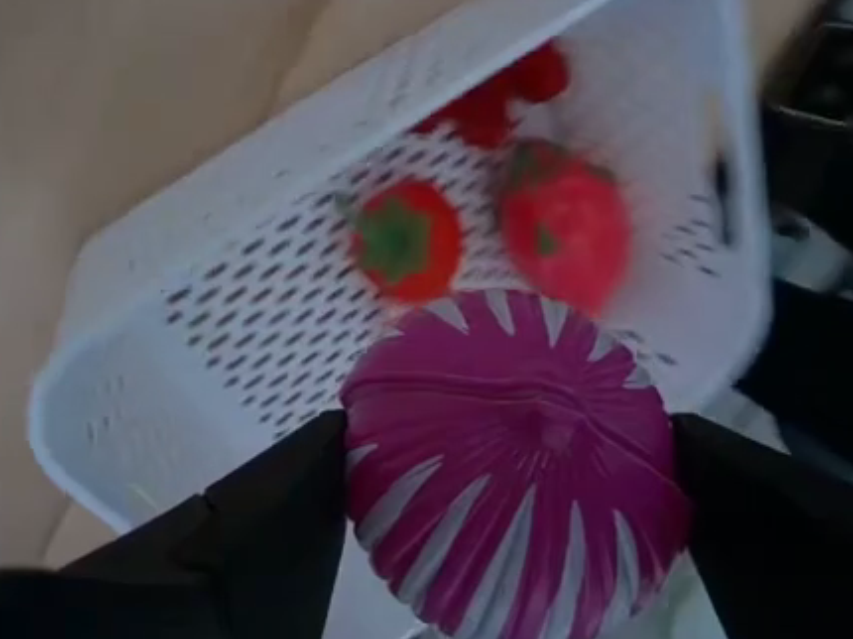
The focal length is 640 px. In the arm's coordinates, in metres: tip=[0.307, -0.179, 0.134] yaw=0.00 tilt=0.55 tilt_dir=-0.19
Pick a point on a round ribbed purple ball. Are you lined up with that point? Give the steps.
Round ribbed purple ball: at (510, 471)
Going straight down, the gripper lands at: (509, 447)
Error right in the image ≈ -0.012 m
Error up in the image ≈ 0.010 m (as if seen from straight overhead; perspective puts the point's pixel below the landing spot)
Image right, in the arm's axes = (cos(yaw), sin(yaw)) = (cos(0.00), sin(0.00)) = (1.000, 0.000)
Image up, in the arm's axes = (-sin(yaw), cos(yaw)) = (0.000, 1.000)
Move = error right × image right + error up × image up = -0.012 × (1.000, 0.000) + 0.010 × (0.000, 1.000) = (-0.012, 0.010) m
Goal = tip + move = (0.307, -0.179) + (-0.012, 0.010) = (0.295, -0.169) m
Length of the move = √((-0.012)² + 0.010²) = 0.016 m
Lined up (within 0.02 m)? 0.016 < 0.02, so yes
